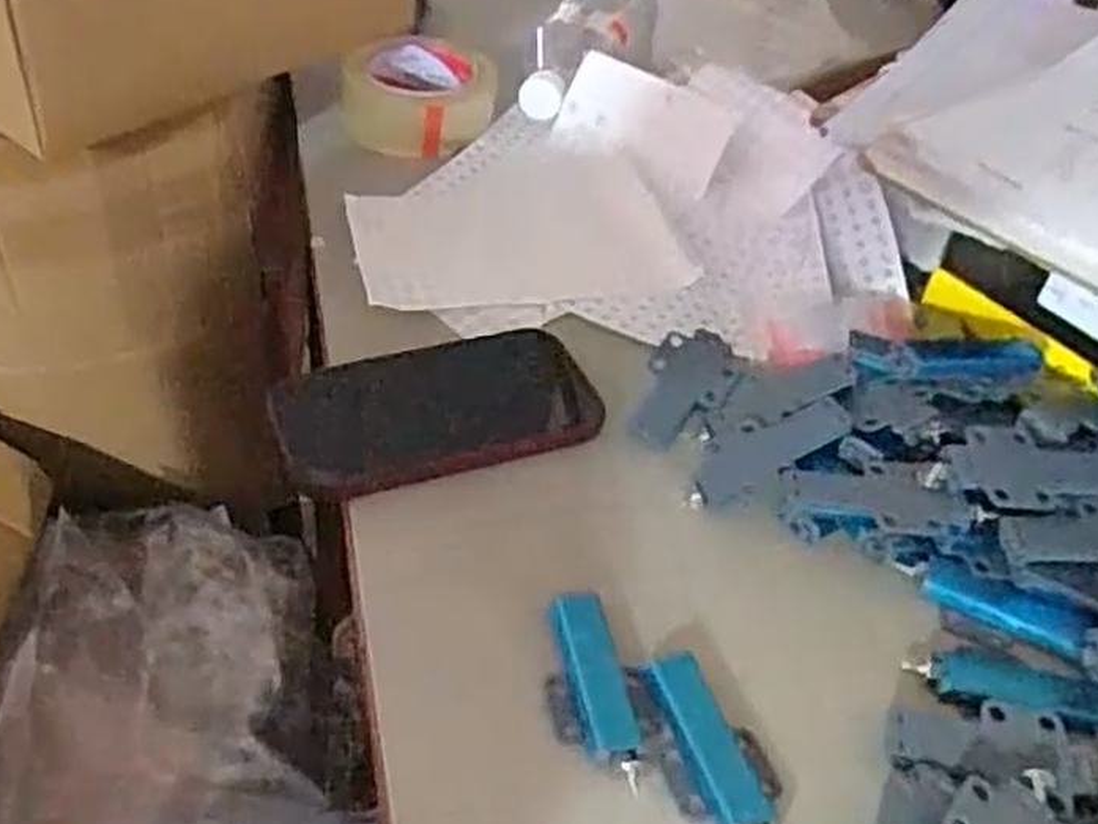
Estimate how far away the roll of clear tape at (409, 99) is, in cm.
77.8
